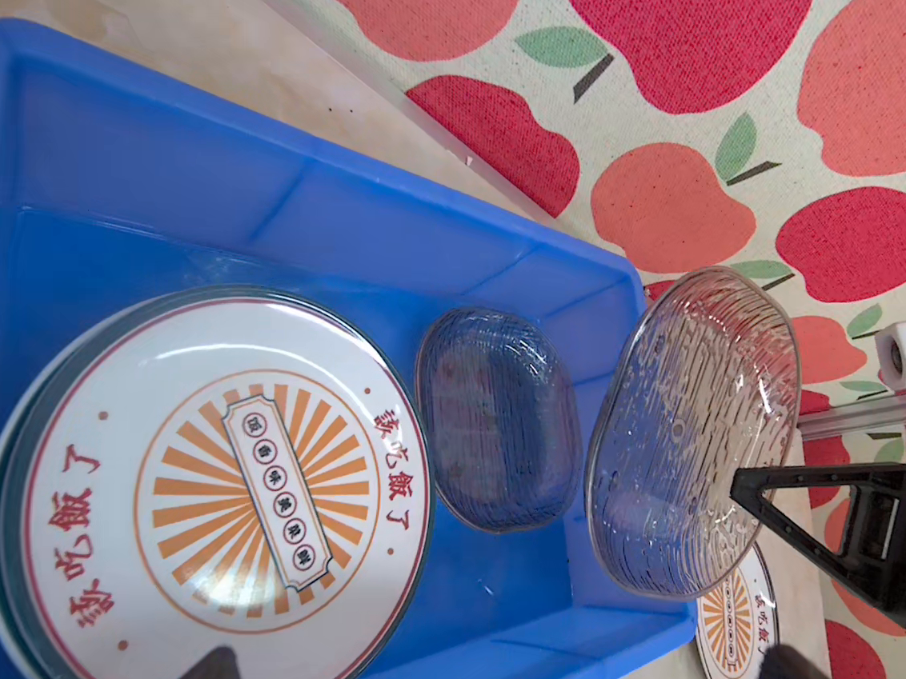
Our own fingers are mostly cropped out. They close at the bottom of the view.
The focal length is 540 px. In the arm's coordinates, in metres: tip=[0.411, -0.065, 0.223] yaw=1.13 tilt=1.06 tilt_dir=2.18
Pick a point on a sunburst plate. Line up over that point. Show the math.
Sunburst plate: at (246, 499)
Spot straight below the gripper: (196, 633)
Error right in the image ≈ 0.010 m
Error up in the image ≈ 0.052 m
Image right, in the arm's axes = (cos(yaw), sin(yaw)) = (cos(1.13), sin(1.13)) = (0.427, 0.904)
Image up, in the arm's axes = (-sin(yaw), cos(yaw)) = (-0.904, 0.427)
Move = error right × image right + error up × image up = 0.010 × (0.427, 0.904) + 0.052 × (-0.904, 0.427) = (-0.043, 0.031) m
New position = tip + move = (0.411, -0.065) + (-0.043, 0.031) = (0.368, -0.034) m
Length of the move = √((-0.043)² + 0.031²) = 0.053 m
Lined up already (within 0.02 m)? 0.053 ≥ 0.02, so no
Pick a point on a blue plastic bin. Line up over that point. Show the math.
Blue plastic bin: at (120, 143)
Spot straight below the gripper: (196, 633)
Error right in the image ≈ -0.071 m
Error up in the image ≈ 0.164 m
Image right, in the arm's axes = (cos(yaw), sin(yaw)) = (cos(1.13), sin(1.13)) = (0.427, 0.904)
Image up, in the arm's axes = (-sin(yaw), cos(yaw)) = (-0.904, 0.427)
Move = error right × image right + error up × image up = -0.071 × (0.427, 0.904) + 0.164 × (-0.904, 0.427) = (-0.179, 0.006) m
New position = tip + move = (0.411, -0.065) + (-0.179, 0.006) = (0.232, -0.059) m
Length of the move = √((-0.179)² + 0.006²) = 0.179 m
Lined up already (within 0.02 m)? 0.179 ≥ 0.02, so no
